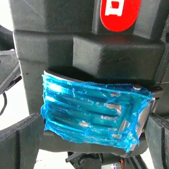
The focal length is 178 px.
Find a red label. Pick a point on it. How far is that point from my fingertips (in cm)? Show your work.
Where the fingertips would meet: pixel (93, 116), depth ≈ 14.9 cm
Red label: pixel (124, 4), depth ≈ 10.9 cm
Ahead = object depth - fingertip depth = 10.9 - 14.9 = -4.0 cm
Right of the fingertips ≈ 2.1 cm
Down from the fingertips ≈ -7.4 cm
Distance = sqrt(ahead^2 + right^2 + down^2) = sqrt((-4.0)^2 + 2.1^2 + (-7.4)^2) = 8.7 cm
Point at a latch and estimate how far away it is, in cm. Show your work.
Position in the image: (95, 114)
Opposite edges: (43, 101), (145, 121)
Apparent size = sqrt((145 - 43)^2 + (121 - 101)^2) = 104 px
Actual size ≈ 7.7 cm
Distance from the camera = focal length * actual size / apparent size = 178 * 7.7 / 104 = 13.2 cm
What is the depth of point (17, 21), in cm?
10.9
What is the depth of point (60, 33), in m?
0.114
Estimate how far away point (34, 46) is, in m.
0.116
